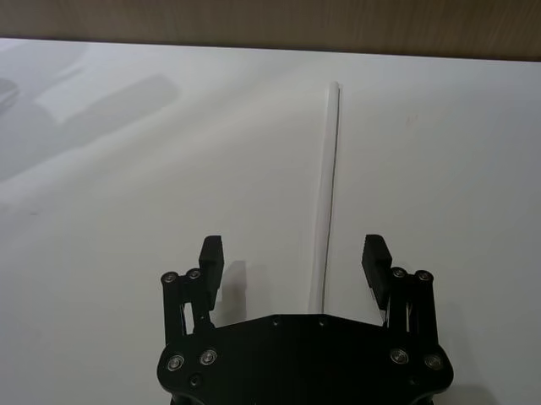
Prompt: Please tell me whether the point at column 46, row 202 or the point at column 55, row 94 is farther from the camera. Answer in a sentence.
Response: That's the point at column 55, row 94.

Prompt: Which is closer to where the photo was taken from, the point at column 352, row 261 or the point at column 184, row 24? Answer in a sentence.
Response: It's the point at column 352, row 261.

Prompt: Estimate how far from the lens the straw seen at column 329, row 177 is. Tell me briefly.
Response: About 233 mm.

Prompt: In three-dimensional space, how far apart are the point at column 262, row 125 and the straw seen at column 329, row 177? Answer in a sentence.
Response: That's roughly 75 mm.

